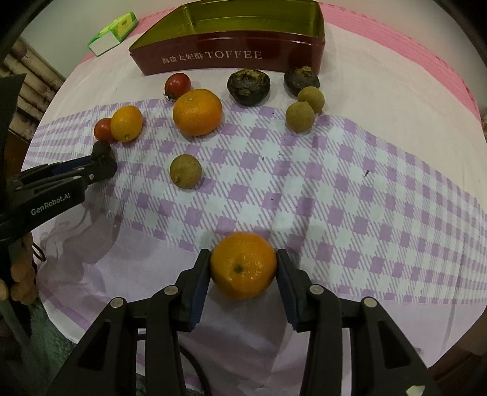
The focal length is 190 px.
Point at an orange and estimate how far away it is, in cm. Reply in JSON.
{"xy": [242, 263], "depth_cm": 9.6}
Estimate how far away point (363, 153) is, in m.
0.131
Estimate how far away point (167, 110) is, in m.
0.165
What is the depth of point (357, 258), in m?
0.117
